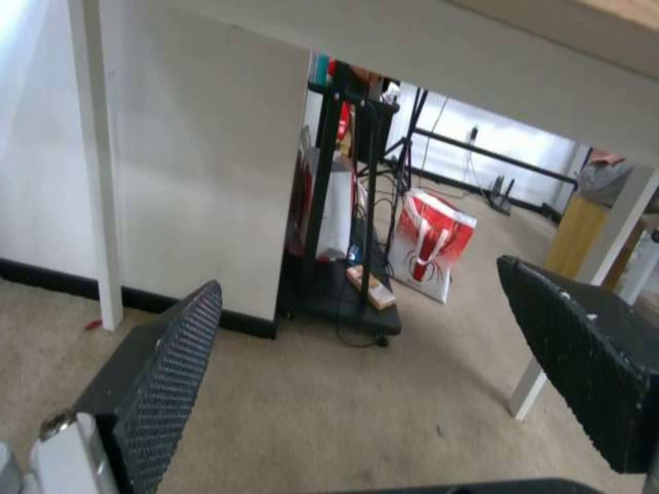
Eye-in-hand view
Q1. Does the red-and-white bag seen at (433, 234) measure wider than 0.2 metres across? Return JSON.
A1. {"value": true}

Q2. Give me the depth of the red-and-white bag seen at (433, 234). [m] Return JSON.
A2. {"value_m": 1.32}

